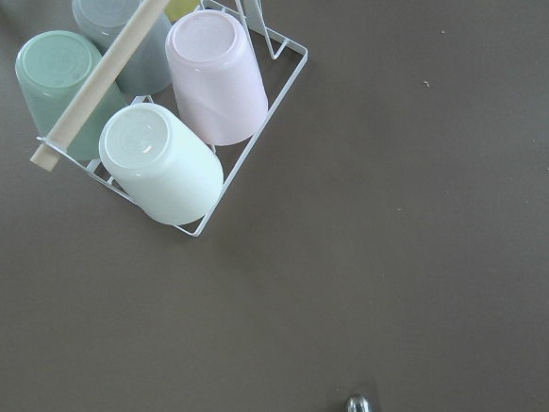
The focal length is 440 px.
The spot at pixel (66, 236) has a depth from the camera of 44 centimetres.
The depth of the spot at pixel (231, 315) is 42 centimetres.
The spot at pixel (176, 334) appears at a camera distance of 42 centimetres.
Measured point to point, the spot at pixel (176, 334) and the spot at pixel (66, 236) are 15 centimetres apart.
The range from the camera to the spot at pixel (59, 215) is 45 centimetres.
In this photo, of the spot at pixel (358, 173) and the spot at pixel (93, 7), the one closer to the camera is the spot at pixel (93, 7).
